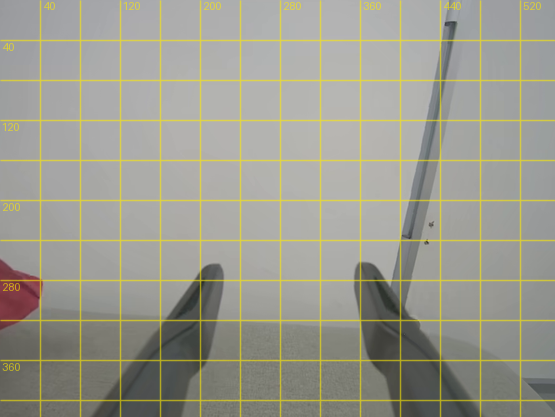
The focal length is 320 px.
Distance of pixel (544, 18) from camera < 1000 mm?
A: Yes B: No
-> A: Yes
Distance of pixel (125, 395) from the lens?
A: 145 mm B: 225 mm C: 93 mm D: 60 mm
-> D: 60 mm
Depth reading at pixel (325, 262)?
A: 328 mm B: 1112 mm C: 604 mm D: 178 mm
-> C: 604 mm
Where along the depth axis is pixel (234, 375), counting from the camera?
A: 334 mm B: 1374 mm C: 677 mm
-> A: 334 mm
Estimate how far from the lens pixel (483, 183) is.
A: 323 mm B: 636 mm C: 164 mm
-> B: 636 mm
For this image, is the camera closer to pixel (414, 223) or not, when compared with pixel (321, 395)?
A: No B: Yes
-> A: No
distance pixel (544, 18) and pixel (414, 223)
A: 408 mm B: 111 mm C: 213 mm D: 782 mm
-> A: 408 mm
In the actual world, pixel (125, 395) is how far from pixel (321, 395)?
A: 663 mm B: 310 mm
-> B: 310 mm
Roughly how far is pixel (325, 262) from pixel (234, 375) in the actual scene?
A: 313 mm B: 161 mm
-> A: 313 mm
